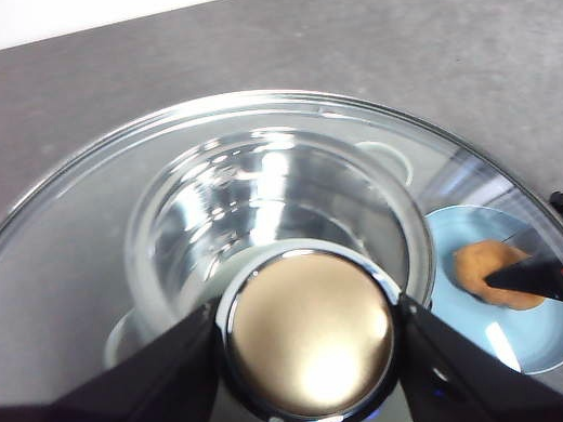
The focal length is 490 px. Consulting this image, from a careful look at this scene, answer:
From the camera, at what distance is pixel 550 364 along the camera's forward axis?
1.545 ft

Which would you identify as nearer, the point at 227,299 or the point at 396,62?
the point at 227,299

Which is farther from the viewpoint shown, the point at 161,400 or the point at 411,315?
the point at 411,315

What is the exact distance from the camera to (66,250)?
1.693 ft

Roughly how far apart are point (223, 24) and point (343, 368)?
754 millimetres

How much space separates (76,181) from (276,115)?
0.094 m

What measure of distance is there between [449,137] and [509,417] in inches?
6.85

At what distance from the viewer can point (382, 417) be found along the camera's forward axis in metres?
0.125

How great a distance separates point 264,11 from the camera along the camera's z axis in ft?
2.645

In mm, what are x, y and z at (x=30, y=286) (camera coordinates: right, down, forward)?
(-241, 73, 492)

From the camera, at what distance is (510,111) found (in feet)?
2.313

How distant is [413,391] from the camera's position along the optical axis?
0.107m

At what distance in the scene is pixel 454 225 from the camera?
0.567 m

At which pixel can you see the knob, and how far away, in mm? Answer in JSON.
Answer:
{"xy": [309, 339], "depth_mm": 105}

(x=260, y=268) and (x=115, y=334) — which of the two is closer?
(x=260, y=268)

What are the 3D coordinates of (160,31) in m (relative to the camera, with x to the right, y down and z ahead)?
(-0.180, -0.269, 0.751)

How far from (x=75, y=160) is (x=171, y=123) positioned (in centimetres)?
4.3

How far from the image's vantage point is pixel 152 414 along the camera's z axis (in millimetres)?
83
